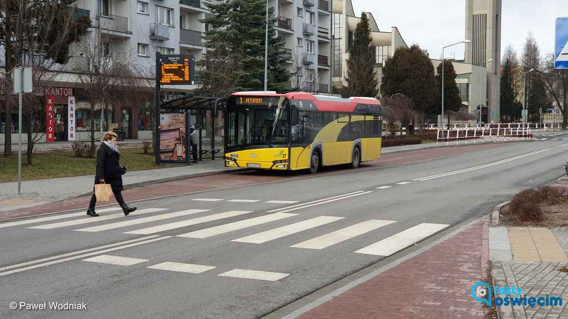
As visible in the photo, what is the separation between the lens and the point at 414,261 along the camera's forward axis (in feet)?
28.8

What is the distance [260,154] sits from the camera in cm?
2370

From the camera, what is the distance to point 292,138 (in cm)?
2369

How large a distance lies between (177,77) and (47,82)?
5.27 m

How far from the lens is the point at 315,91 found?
185 ft

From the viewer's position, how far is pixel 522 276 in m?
7.39

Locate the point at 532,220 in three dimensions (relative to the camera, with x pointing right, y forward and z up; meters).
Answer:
(4.50, 11.91, -1.11)

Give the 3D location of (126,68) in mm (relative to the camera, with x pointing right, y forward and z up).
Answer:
(-8308, 34562, 4804)

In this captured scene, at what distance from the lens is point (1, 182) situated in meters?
20.0

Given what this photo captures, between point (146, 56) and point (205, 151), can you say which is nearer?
point (205, 151)

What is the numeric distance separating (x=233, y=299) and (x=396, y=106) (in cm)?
5144

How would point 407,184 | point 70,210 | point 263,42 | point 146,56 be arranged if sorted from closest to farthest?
point 70,210
point 407,184
point 263,42
point 146,56

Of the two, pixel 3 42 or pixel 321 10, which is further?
pixel 321 10

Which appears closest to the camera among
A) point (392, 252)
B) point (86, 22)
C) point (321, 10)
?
point (392, 252)

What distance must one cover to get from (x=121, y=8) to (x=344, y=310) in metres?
44.9

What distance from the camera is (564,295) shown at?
21.1 feet

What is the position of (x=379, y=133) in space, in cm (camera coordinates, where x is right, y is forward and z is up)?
(450, 3091, 121)

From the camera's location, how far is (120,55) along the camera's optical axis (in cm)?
3903

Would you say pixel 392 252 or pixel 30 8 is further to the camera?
pixel 30 8

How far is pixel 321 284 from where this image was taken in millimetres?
7613

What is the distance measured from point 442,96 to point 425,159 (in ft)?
94.9

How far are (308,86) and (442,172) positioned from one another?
3110cm

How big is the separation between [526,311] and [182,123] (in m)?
22.5
